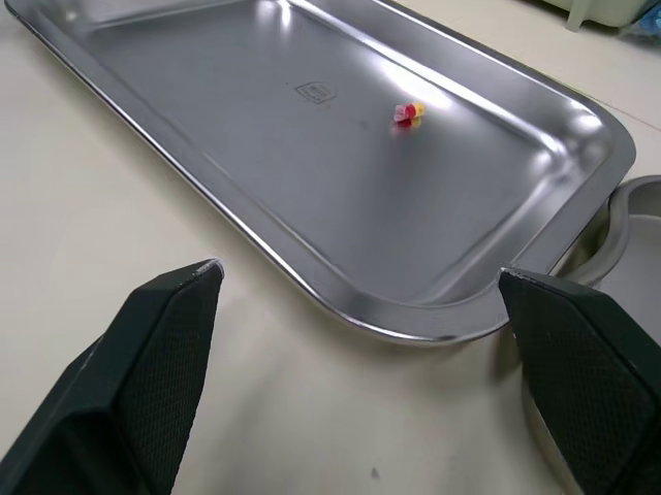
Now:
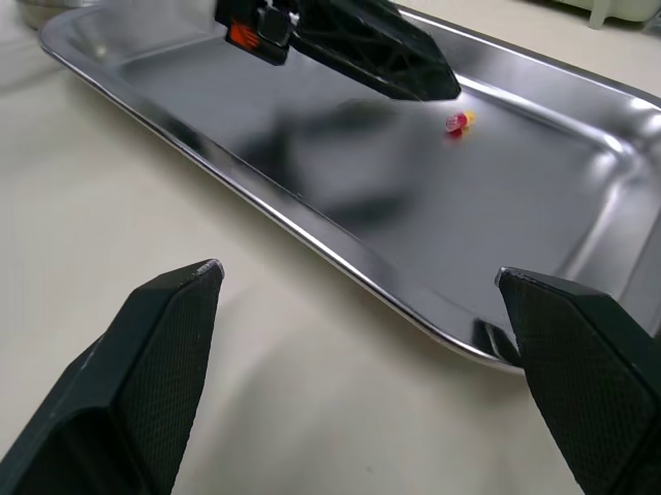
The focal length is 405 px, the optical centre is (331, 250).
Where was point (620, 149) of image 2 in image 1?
[554, 148]
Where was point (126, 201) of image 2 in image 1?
[78, 165]
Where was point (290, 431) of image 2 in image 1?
hidden
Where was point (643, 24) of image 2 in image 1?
[619, 30]
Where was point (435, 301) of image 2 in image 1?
[326, 272]
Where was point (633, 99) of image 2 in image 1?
[568, 100]
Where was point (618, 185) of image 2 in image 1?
[545, 182]
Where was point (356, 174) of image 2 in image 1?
[298, 155]
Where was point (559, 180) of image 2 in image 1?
[490, 175]
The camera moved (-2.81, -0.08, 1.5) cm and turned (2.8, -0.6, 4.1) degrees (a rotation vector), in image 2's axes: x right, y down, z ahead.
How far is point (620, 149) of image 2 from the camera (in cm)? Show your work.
Match in image 1: (554, 148)
Lens distortion: small
Without the rotation = (554, 148) rotated by (-2.8, 0.6, -4.1) degrees = (550, 153)
Parallax in x = 550 − 620 = -70 px
Pixels from centre = 550 − 331 = 219 px
Depth = (focal length × move right − pixels from centre × move ahead) / parallax = (405 × (-2.81) − 219 × 1.5) / (-70) = (-1138.05 − 328.5) / (-70) = -1466.55 / (-70) = 21.0 cm
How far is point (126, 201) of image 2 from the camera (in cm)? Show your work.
Match in image 1: (78, 165)
Lens distortion: small
Without the rotation = (78, 165) rotated by (-2.8, 0.6, -4.1) degrees = (81, 204)
Parallax in x = 81 − 126 = -45 px
Pixels from centre = 81 − 331 = -250 px
Depth = (focal length × move right − pixels from centre × move ahead) / parallax = (405 × (-2.81) − (-250) × 1.5) / (-45) = (-1138.05 − (-375)) / (-45) = -763.05 / (-45) = 17.0 cm
